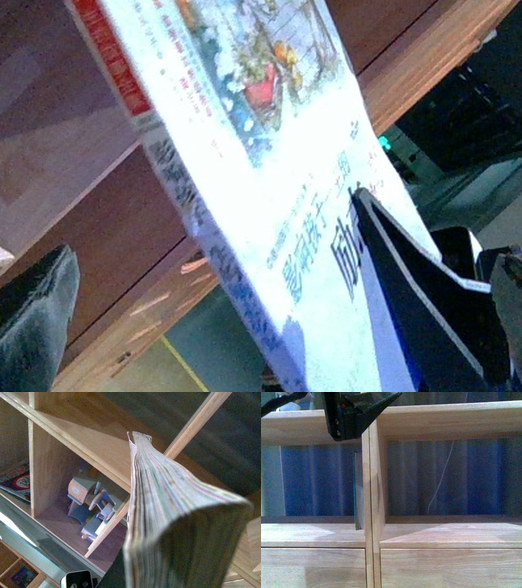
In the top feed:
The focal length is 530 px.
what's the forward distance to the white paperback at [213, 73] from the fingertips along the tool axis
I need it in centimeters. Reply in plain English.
Moving straight along its axis, the tool tip reaches the level of the white paperback at [213, 73] after 5.3 centimeters.
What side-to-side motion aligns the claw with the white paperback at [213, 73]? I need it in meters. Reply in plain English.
In the left-right direction, the white paperback at [213, 73] is displaced from the claw by 0.015 meters to the left.
